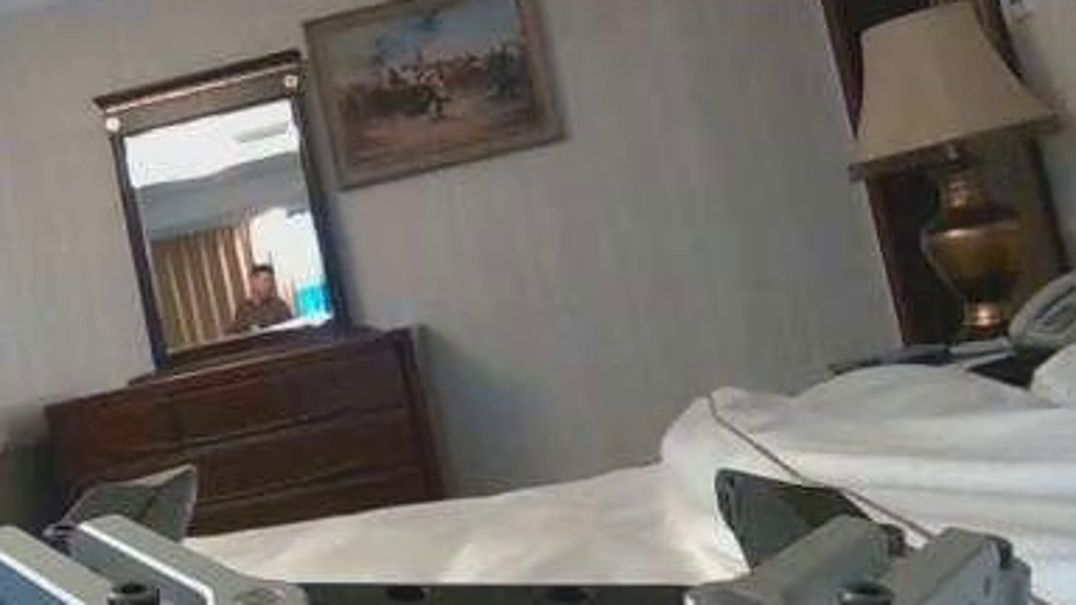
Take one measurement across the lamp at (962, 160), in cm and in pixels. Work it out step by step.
True size ≈ 55.4 cm
Edge pixels: (875, 25), (1018, 247)
Size in the image = √((1018 − 875)² + (247 − 25)²) = 264 px
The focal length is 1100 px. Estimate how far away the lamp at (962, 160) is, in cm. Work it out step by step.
Depth = focal length × true size ÷ size in the image = 1100 × 55.4 ÷ 264 = 230.8 cm
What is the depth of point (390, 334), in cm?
322.5
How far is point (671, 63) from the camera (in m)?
3.664
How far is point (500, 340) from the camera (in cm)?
366.1
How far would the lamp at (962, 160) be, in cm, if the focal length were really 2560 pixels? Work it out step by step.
Depth = focal length × true size ÷ size in the image = 2560 × 55.4 ÷ 264 = 537.2 cm
